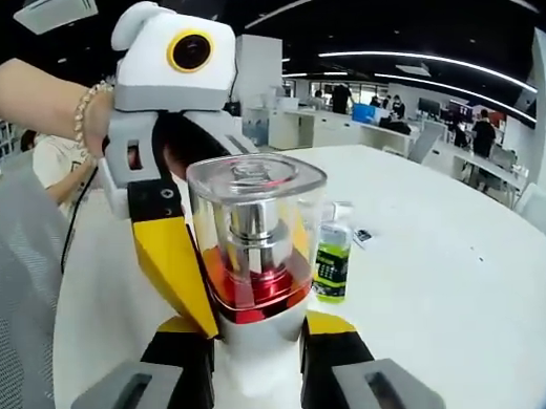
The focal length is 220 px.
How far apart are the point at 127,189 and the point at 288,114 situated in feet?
12.928

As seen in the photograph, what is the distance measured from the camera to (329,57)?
4618 mm

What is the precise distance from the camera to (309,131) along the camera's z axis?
376.8 cm

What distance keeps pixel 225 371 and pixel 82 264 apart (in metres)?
0.264

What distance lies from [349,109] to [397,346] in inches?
201.21

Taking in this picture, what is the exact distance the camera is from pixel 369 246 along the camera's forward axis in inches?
12.00

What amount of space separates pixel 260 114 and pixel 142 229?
4.426m

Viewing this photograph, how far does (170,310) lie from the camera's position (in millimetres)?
192

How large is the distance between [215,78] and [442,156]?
7.421ft

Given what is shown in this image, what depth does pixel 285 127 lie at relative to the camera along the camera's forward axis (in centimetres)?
376.7

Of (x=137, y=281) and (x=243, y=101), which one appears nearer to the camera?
(x=137, y=281)

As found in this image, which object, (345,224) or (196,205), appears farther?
(345,224)

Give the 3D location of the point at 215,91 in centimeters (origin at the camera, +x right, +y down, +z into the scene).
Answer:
(-3.6, -7.4, 12.8)

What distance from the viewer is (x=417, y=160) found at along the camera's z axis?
162.1cm

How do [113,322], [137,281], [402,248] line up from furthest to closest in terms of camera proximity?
[402,248] > [137,281] > [113,322]

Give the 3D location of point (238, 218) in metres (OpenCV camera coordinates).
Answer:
(-0.009, 0.004, 0.060)

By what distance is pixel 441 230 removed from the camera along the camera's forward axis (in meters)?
0.349

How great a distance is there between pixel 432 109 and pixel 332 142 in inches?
134.42

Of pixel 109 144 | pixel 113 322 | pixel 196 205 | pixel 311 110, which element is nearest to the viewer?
pixel 196 205

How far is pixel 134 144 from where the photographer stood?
97 millimetres

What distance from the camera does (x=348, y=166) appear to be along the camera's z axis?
2.254 feet

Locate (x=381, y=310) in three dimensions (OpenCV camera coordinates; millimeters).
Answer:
(120, 113, 199)

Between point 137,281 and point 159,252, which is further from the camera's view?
point 137,281
